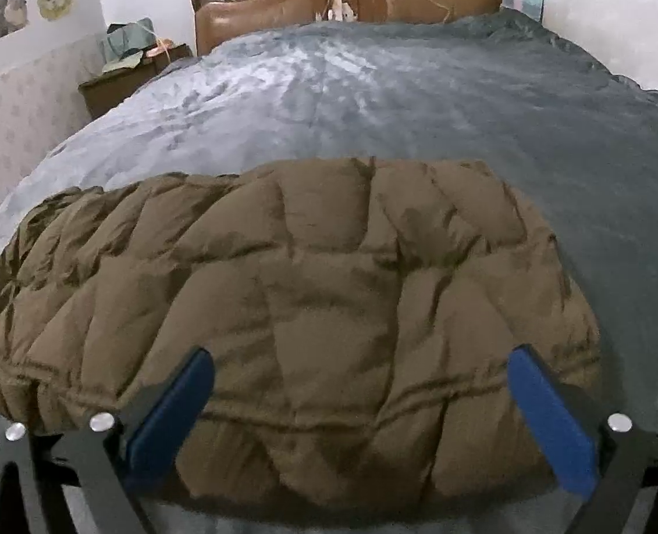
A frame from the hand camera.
> Give the pixel coordinates of a folded brown puffer jacket.
287,301
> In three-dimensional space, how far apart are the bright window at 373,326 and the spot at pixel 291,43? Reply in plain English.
I don't see a bright window.
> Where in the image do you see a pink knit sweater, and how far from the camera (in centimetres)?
I can't see the pink knit sweater here.
